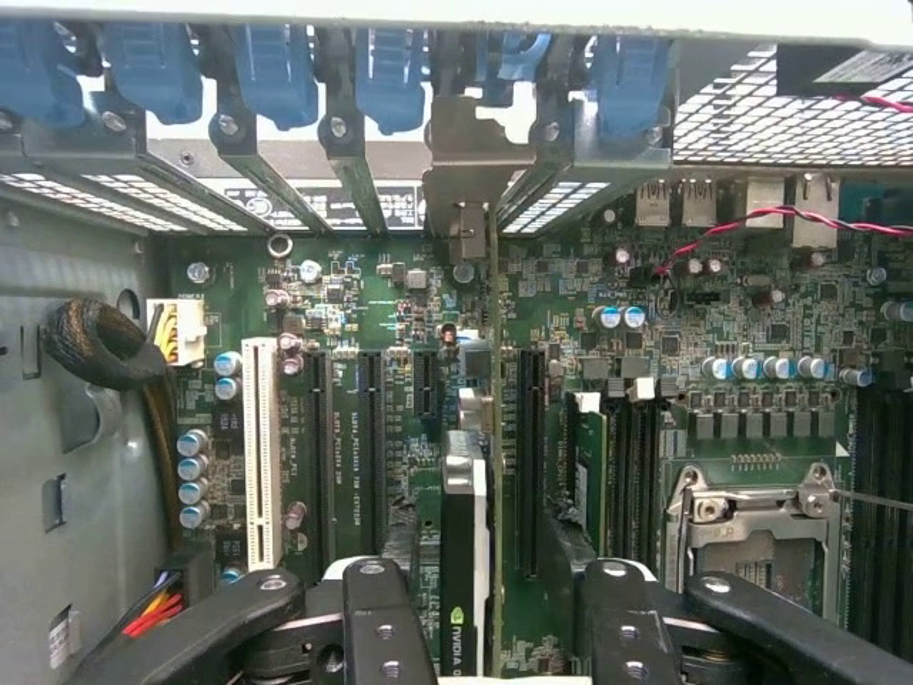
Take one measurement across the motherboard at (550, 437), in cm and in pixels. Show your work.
True size ≈ 27.1 cm
Edges: (182, 457), (854, 422)
Size in pixels = √((854 - 182)² + (457 - 422)²) = 673 px
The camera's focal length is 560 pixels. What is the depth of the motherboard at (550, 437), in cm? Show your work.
Depth = focal length × true size / size in pixels = 560 × 27.1 / 673 = 22.5 cm
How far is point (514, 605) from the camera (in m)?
0.227
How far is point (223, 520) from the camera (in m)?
0.215
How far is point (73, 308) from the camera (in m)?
0.153
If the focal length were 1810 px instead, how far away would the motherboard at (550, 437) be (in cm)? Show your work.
Depth = focal length × true size / size in pixels = 1810 × 27.1 / 673 = 72.9 cm
